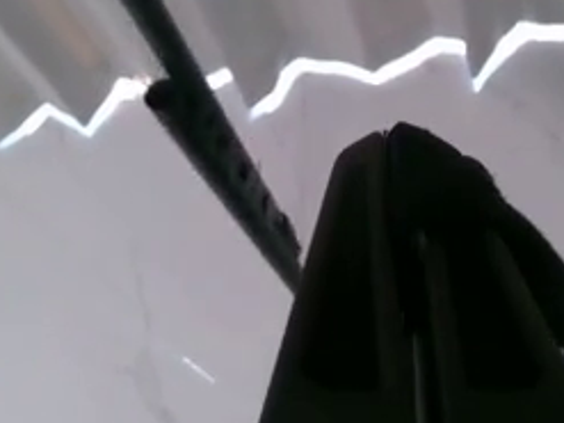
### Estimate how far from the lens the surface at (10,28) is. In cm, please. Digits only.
129.9

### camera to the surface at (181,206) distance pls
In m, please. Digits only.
1.338

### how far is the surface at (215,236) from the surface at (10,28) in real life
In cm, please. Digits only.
51.0

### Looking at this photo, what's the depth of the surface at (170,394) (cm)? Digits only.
119.0

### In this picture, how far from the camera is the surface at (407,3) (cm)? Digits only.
126.4

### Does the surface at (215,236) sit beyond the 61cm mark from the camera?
yes

